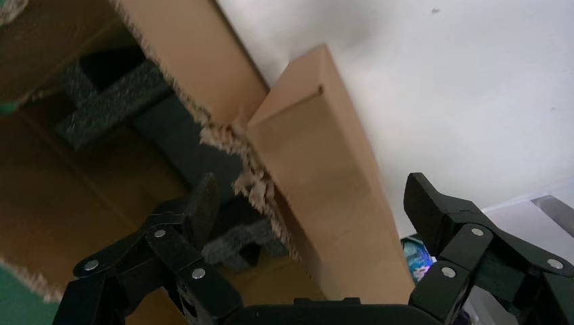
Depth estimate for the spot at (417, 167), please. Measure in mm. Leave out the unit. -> 441
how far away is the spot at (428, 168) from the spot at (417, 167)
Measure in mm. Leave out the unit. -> 15
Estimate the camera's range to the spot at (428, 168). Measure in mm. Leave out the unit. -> 440
